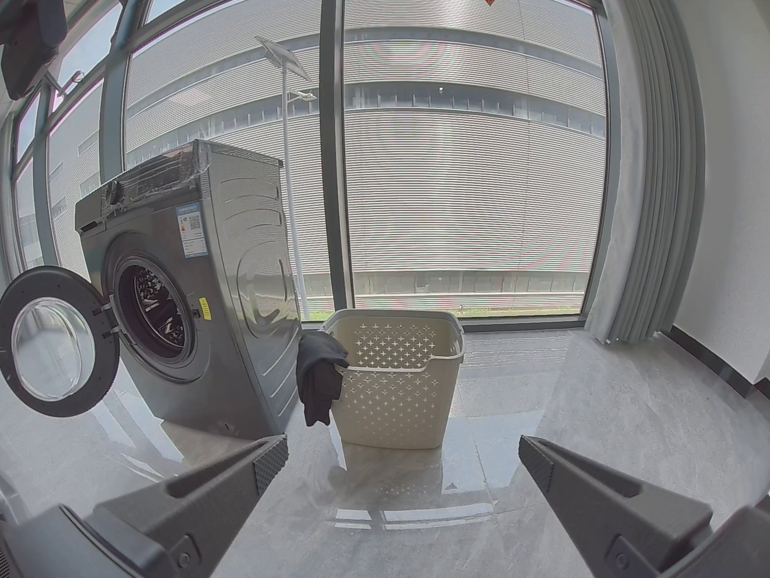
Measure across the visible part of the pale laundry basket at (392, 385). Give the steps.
Physical size ≈ 41.5 cm
Edge pixels: (392, 448), (393, 309)
Apparent size = √((393 - 392)² + (448 - 309)²) = 139 px
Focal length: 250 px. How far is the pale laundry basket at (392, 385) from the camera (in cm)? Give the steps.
Distance = focal length × physical size / apparent size = 250 × 41.5 / 139 = 74.6 cm
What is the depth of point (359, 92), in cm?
87.9
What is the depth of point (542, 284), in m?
1.315
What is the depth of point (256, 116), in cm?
88.6
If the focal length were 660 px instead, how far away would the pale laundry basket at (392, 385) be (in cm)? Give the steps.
Distance = focal length × physical size / apparent size = 660 × 41.5 / 139 = 197.1 cm
